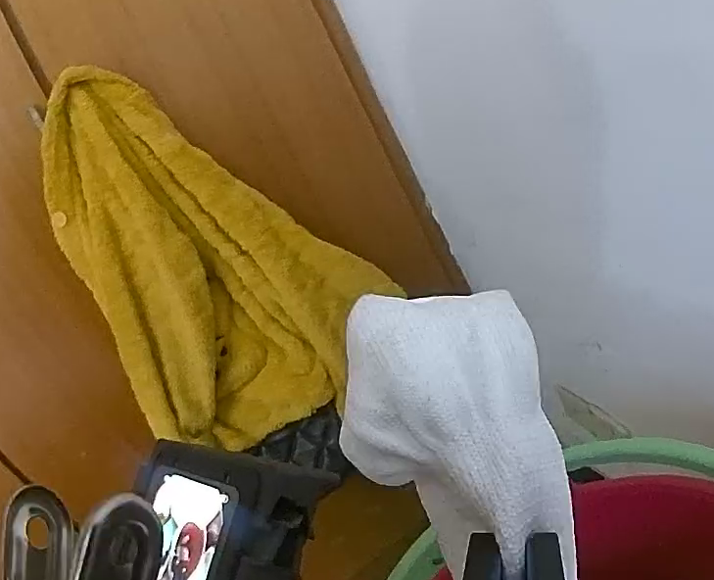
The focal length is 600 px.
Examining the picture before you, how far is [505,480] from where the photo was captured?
111 mm

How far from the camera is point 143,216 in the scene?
77.5 centimetres

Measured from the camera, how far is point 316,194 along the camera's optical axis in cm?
94.4

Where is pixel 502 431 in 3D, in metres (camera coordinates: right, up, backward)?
(0.028, -0.028, -0.114)

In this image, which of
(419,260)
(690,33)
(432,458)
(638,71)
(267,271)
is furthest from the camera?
(419,260)

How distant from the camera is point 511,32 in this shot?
565 millimetres

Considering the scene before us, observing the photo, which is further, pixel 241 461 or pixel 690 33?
pixel 690 33

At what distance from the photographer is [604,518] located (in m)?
0.326

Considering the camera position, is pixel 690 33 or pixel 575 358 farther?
pixel 575 358

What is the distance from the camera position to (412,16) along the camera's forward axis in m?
0.710

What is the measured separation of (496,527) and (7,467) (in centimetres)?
96.8

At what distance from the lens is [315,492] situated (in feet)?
0.668

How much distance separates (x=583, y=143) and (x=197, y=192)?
0.497 m

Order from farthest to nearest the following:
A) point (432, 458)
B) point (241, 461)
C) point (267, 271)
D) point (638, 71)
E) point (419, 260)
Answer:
point (419, 260), point (267, 271), point (638, 71), point (241, 461), point (432, 458)

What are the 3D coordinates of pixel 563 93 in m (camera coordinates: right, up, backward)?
(0.192, 0.201, -0.552)

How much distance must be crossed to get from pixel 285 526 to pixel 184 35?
2.589 feet

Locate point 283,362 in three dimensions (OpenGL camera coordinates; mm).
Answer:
(-109, -102, -876)

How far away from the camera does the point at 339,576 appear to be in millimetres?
1160

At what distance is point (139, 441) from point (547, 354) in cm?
69.6

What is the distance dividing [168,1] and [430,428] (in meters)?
0.851

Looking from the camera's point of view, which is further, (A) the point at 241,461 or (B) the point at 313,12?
(B) the point at 313,12

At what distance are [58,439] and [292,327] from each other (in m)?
0.430

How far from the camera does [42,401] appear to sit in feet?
2.770
